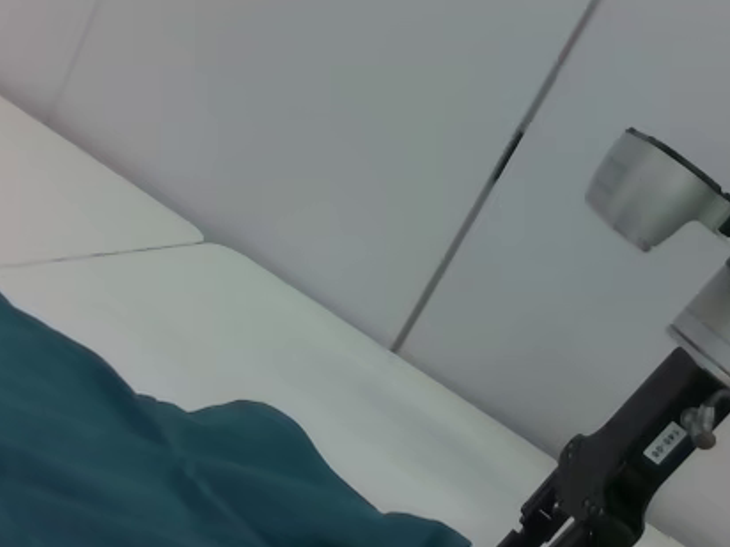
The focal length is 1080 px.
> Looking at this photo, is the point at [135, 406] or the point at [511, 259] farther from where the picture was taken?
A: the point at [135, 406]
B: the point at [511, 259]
B: the point at [511, 259]
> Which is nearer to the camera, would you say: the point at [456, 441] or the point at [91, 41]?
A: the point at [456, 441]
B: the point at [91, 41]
A: the point at [456, 441]
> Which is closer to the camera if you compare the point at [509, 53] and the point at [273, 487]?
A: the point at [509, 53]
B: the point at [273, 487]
B: the point at [273, 487]
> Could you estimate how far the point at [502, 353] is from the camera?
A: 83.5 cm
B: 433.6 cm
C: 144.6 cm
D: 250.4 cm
A: 83.5 cm
